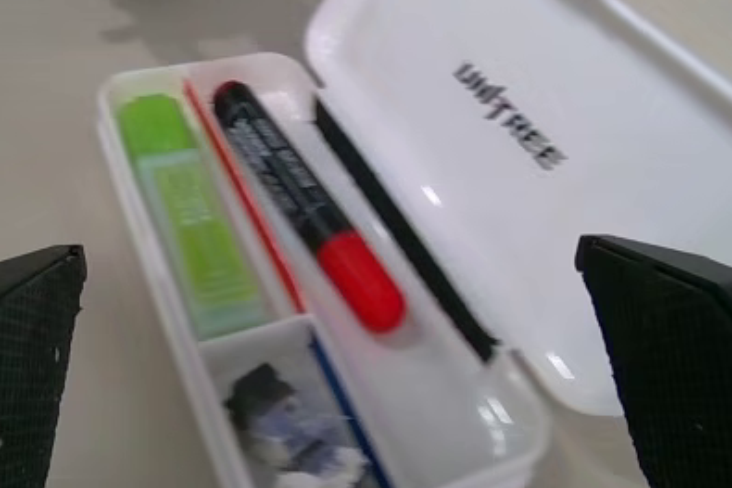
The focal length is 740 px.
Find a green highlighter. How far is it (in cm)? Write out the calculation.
Position in the image: (219, 286)
Endpoints: (158, 226), (221, 202)
Size in pixels = sqrt((221 - 158)^2 + (226 - 202)^2) = 67 px
Real size ≈ 2.2 cm
Distance = focal length * real size / size in pixels = 740 * 2.2 / 67 = 24.3 cm
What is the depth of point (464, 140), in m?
0.249
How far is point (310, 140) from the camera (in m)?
0.298
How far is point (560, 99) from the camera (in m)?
0.222
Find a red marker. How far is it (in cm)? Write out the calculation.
Position in the image: (256, 138)
Endpoints: (289, 220), (326, 193)
Size in pixels = sqrt((326 - 289)^2 + (220 - 193)^2) = 46 px
Real size ≈ 1.6 cm
Distance = focal length * real size / size in pixels = 740 * 1.6 / 46 = 25.7 cm
